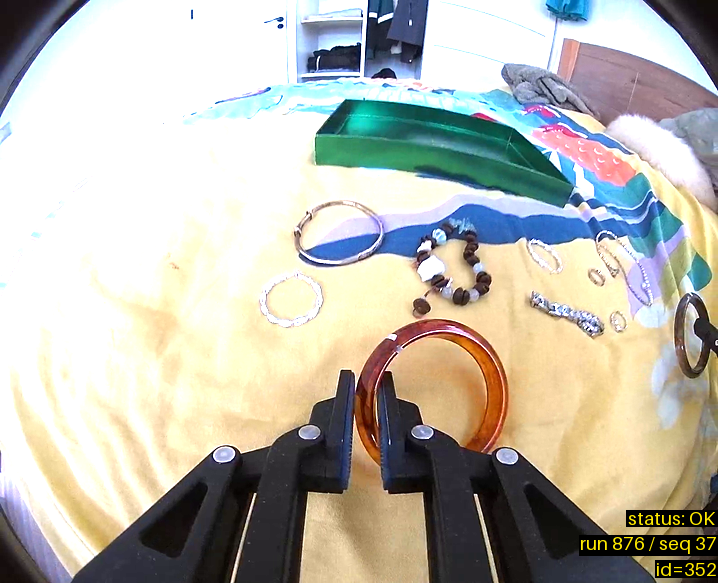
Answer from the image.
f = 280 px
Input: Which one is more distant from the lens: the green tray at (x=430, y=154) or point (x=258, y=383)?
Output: The green tray at (x=430, y=154).
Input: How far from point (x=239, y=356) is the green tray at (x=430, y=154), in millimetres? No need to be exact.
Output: 249 millimetres.
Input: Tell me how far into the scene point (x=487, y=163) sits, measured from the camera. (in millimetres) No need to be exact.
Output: 244 millimetres.
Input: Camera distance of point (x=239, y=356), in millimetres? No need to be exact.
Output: 141 millimetres.
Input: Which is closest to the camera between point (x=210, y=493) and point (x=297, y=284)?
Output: Point (x=210, y=493).
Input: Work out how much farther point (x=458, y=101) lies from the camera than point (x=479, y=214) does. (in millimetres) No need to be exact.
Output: 329 millimetres.
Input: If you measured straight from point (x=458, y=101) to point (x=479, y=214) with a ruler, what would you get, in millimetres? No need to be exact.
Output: 578 millimetres.
